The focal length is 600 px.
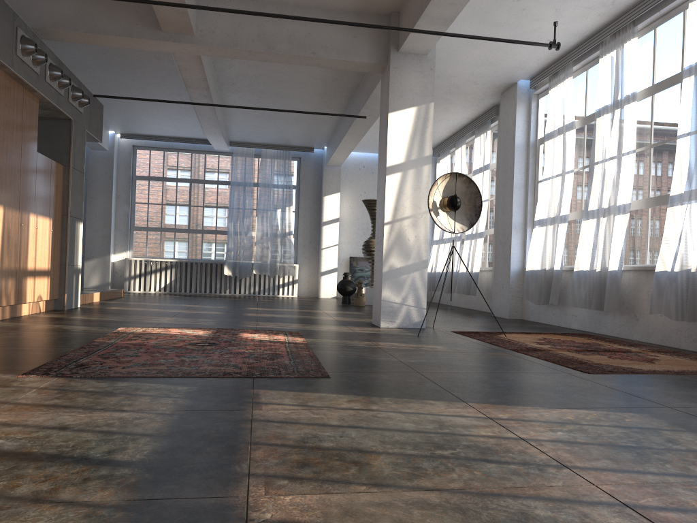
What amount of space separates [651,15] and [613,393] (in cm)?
534

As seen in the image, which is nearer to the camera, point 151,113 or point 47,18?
point 47,18

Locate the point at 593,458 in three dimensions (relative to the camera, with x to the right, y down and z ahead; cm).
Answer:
(82, 69, 225)

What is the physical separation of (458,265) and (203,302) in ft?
17.7

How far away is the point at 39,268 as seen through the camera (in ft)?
25.5

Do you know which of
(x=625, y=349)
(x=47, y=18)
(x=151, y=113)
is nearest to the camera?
(x=625, y=349)

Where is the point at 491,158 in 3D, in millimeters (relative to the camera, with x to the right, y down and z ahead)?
(2410, -2386, 12363)

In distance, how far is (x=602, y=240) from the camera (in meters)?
7.52

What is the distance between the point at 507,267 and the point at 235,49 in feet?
18.2

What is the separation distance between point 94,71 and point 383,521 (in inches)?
426

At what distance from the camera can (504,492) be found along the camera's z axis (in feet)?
6.11

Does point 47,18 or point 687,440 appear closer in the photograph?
point 687,440

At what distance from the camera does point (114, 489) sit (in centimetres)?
176

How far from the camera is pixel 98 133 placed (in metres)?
9.92

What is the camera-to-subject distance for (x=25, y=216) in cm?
724

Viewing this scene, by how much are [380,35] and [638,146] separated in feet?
11.5

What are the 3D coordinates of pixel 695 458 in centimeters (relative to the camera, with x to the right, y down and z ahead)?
(123, 70, 230)

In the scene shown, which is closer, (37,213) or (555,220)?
(37,213)

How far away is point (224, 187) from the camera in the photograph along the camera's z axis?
15831 millimetres

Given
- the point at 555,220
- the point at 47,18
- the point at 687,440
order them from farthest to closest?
the point at 555,220 → the point at 47,18 → the point at 687,440

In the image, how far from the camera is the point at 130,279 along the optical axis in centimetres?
1543

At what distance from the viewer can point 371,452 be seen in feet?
7.29

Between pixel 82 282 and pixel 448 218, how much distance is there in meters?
11.5
